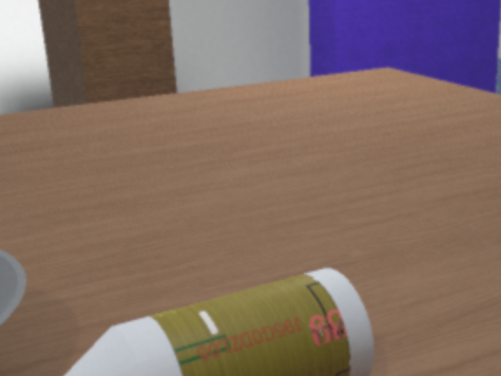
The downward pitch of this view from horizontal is 18°.
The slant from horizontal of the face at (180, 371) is 52°.
